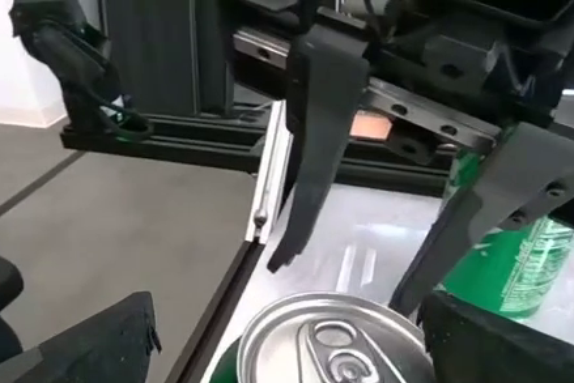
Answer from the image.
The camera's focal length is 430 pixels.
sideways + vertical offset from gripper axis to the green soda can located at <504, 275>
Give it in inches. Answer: Move 4.6 in right and 1.5 in down.
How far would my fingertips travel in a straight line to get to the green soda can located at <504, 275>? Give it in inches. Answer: 6.2 in in a straight line.
